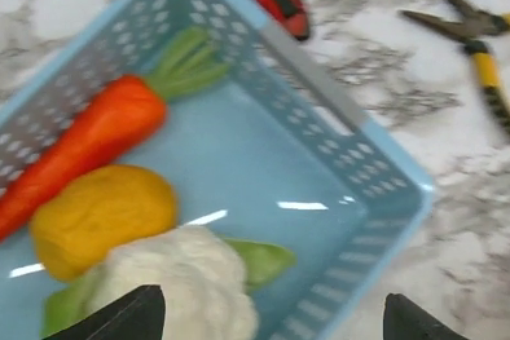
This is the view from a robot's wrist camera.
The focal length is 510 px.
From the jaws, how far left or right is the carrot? Should be 9.4 centimeters left.
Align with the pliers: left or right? The answer is right.
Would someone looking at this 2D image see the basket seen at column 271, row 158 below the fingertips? No.
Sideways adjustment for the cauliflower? Should be 3.7 centimeters left.
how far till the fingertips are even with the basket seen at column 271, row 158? Close to 20.0 centimeters.
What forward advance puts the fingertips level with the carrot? Still 18.0 centimeters.
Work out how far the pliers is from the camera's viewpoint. Around 39.2 centimeters.
